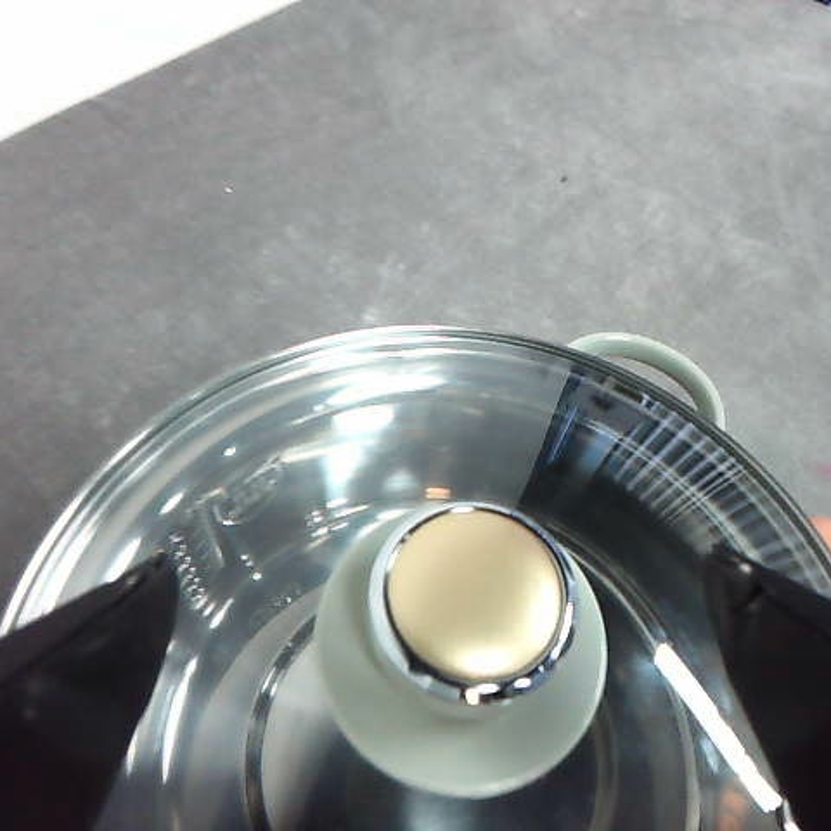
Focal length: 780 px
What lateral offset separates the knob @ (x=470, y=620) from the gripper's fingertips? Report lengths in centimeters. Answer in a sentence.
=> The left/right displacement of the knob @ (x=470, y=620) relative to the tool tip is 0.6cm to the right.
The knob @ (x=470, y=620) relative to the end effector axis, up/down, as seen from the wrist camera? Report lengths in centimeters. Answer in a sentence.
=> For the arm to point straight at the knob @ (x=470, y=620), its up/down shift in the gripper's own frame is 2.8cm down.
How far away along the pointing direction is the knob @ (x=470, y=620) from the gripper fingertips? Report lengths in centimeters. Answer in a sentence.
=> In the pointing direction, the distance still to close between the jaws and the knob @ (x=470, y=620) is 2.7cm.
